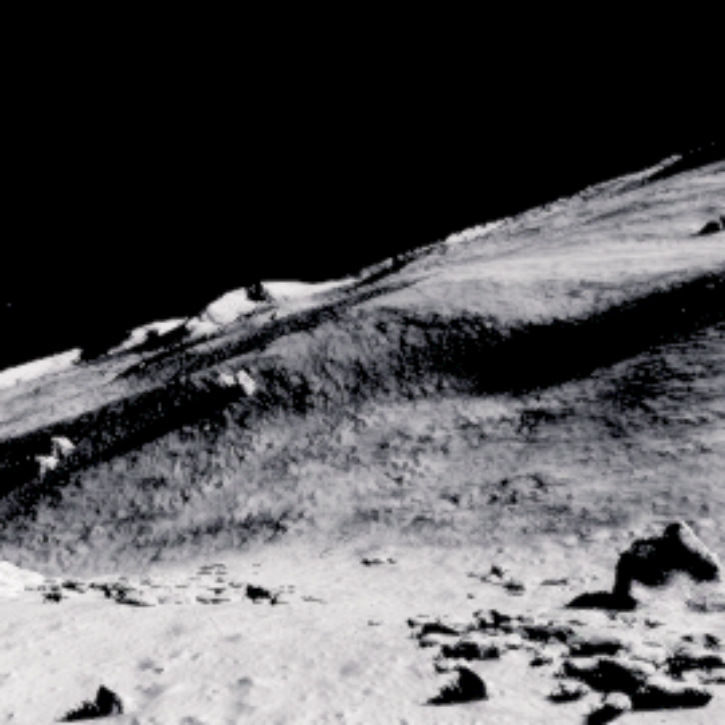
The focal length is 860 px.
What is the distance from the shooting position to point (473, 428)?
73.3m

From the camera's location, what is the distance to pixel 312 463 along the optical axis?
3088 inches

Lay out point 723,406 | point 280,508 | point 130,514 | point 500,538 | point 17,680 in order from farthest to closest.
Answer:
point 130,514 → point 280,508 → point 723,406 → point 500,538 → point 17,680

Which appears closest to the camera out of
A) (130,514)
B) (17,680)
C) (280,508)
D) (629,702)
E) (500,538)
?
(629,702)

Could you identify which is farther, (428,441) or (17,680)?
(428,441)

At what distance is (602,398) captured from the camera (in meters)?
65.8

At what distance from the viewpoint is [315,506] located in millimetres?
64819

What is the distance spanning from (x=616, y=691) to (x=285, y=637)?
8955mm

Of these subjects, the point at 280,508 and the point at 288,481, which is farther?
the point at 288,481

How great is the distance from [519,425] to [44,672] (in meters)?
52.3

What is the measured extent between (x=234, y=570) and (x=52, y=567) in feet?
101

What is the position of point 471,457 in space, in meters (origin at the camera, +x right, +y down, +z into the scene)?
(8.07, 6.58, 64.47)

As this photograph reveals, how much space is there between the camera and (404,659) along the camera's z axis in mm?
19606

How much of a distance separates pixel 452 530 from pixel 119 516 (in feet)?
139

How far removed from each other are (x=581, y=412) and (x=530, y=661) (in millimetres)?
48100

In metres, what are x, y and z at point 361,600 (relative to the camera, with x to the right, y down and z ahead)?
(0.02, 7.81, 30.79)

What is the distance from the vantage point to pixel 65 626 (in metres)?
24.7

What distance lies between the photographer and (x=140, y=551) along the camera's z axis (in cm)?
6958

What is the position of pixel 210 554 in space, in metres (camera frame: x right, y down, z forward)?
(-10.12, 12.49, 61.16)

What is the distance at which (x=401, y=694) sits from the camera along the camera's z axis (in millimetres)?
17212

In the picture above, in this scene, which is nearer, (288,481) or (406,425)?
(288,481)

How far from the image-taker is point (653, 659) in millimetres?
17515

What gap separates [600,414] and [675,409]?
25.3ft
